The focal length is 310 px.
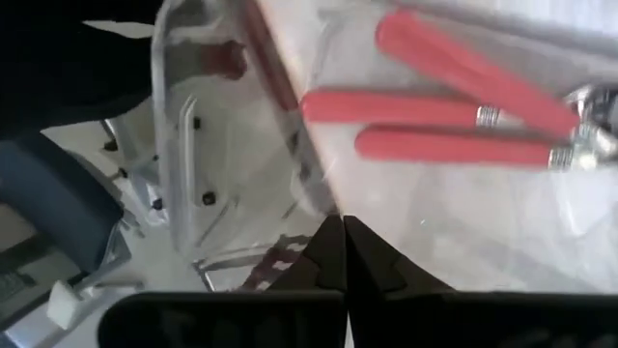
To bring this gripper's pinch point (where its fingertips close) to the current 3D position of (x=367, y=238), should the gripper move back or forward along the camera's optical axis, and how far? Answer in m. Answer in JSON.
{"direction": "back", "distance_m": 0.025}

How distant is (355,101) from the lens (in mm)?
189

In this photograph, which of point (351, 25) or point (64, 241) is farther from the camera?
point (64, 241)

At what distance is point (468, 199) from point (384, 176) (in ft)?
0.175

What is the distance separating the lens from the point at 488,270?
0.208m

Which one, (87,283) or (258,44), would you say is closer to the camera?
(258,44)

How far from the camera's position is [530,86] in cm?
15.3

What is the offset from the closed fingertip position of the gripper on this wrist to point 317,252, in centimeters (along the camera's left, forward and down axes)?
(1.0, -3.5, 0.0)

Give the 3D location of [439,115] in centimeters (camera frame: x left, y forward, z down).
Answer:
(-7.1, 17.5, -3.4)

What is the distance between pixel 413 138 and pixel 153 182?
181.2 cm

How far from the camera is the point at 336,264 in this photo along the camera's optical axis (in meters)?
0.069

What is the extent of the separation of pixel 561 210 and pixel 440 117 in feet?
0.282

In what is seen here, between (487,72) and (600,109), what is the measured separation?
53 millimetres

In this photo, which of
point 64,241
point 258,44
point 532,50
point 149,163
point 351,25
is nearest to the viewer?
point 532,50

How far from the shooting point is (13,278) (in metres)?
1.221

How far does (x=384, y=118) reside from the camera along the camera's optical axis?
187mm

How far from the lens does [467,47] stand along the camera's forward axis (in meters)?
0.156

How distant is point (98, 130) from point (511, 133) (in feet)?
6.447

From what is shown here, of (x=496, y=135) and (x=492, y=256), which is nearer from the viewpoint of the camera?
(x=496, y=135)

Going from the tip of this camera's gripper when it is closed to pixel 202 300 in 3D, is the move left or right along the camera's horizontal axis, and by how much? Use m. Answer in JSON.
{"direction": "left", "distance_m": 0.023}

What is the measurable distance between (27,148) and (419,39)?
136.6 cm

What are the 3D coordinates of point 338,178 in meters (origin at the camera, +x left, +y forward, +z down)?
(-0.017, 0.224, 0.002)

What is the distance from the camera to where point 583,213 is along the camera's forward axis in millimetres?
170

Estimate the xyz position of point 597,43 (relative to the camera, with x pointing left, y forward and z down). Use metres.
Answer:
(-0.124, 0.135, -0.058)

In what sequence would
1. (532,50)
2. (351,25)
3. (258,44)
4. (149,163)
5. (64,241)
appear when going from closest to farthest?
(532,50)
(351,25)
(258,44)
(64,241)
(149,163)

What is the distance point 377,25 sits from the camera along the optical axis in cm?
16.9

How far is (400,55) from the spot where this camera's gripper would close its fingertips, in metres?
0.108
